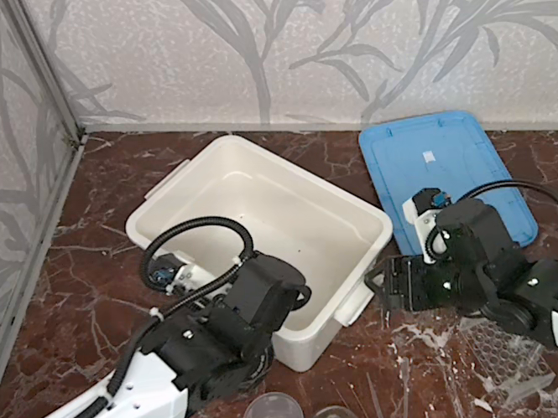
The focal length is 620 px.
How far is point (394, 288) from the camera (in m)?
0.75
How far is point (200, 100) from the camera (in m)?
1.23
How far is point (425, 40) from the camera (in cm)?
113.2
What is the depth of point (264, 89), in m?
1.21
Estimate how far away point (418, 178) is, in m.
1.15
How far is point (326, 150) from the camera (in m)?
1.21
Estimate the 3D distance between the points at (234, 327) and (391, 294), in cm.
21.9
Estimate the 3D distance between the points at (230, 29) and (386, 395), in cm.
67.5
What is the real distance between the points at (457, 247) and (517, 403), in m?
0.36
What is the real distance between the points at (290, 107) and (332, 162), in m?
0.15
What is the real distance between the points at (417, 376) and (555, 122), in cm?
65.2
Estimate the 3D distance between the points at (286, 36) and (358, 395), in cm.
63.1
